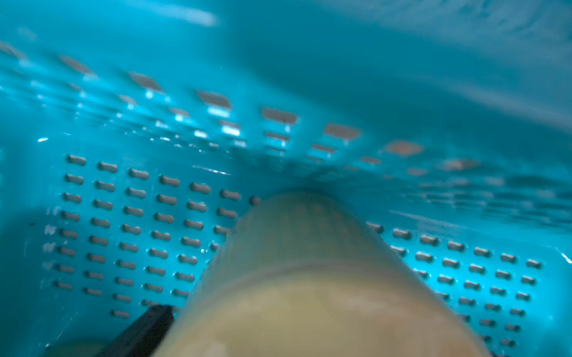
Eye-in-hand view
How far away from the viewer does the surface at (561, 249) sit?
13.6 centimeters or so.
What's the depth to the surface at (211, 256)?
It's 13.3 centimeters away.
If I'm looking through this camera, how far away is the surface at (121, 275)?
The depth is 13.4 centimeters.
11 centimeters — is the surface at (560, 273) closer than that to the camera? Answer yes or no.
No.
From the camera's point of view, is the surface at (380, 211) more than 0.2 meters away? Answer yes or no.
No.
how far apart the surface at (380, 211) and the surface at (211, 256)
The distance is about 9.1 centimeters.
